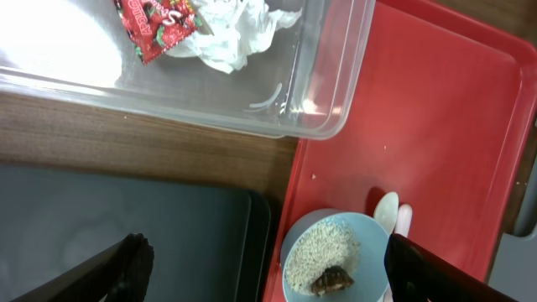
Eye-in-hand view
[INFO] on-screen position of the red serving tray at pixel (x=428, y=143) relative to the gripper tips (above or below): above
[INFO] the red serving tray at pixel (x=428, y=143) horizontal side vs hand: right
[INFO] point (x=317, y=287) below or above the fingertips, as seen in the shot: below
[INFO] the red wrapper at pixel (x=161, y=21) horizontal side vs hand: left
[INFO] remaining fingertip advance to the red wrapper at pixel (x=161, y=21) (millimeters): 157
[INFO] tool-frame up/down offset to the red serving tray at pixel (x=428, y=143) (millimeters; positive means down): 61
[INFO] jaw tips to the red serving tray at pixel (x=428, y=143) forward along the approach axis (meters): 0.223
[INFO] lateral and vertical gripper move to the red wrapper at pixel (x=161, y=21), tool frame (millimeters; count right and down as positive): [-81, -71]
